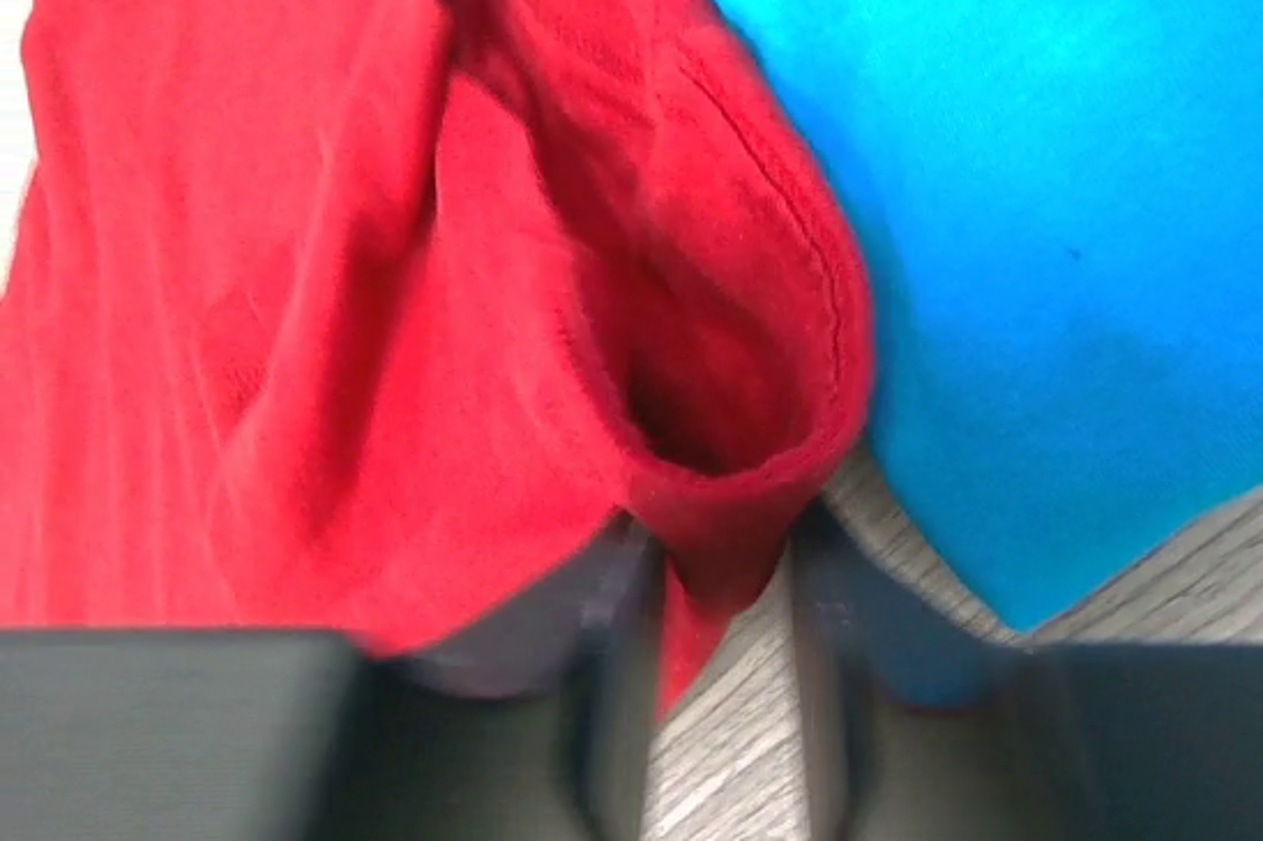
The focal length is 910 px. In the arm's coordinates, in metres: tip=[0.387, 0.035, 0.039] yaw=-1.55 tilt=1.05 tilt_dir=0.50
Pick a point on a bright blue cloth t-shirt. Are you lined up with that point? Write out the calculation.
Bright blue cloth t-shirt: at (1135, 109)
Spot straight below the gripper: (724, 515)
Error right in the image ≈ 0.065 m
Error up in the image ≈ 0.054 m
Image right, in the arm's axes = (cos(yaw), sin(yaw)) = (cos(-1.55), sin(-1.55)) = (0.021, -1.000)
Image up, in the arm's axes = (-sin(yaw), cos(yaw)) = (1.000, 0.021)
Move = error right × image right + error up × image up = 0.065 × (0.021, -1.000) + 0.054 × (1.000, 0.021) = (0.055, -0.064) m
Goal = tip + move = (0.387, 0.035) + (0.055, -0.064) = (0.442, -0.029) m
Length of the move = √(0.055² + (-0.064)²) = 0.084 m
Lined up (within 0.02 m)? 0.084 ≥ 0.02, so no
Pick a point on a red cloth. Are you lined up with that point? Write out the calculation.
Red cloth: at (439, 252)
Spot straight below the gripper: (724, 515)
Error right in the image ≈ -0.085 m
Error up in the image ≈ 0.052 m
Image right, in the arm's axes = (cos(yaw), sin(yaw)) = (cos(-1.55), sin(-1.55)) = (0.021, -1.000)
Image up, in the arm's axes = (-sin(yaw), cos(yaw)) = (1.000, 0.021)
Move = error right × image right + error up × image up = -0.085 × (0.021, -1.000) + 0.052 × (1.000, 0.021) = (0.050, 0.086) m
Goal = tip + move = (0.387, 0.035) + (0.050, 0.086) = (0.437, 0.121) m
Length of the move = √(0.050² + 0.086²) = 0.099 m
Lined up (within 0.02 m)? 0.099 ≥ 0.02, so no
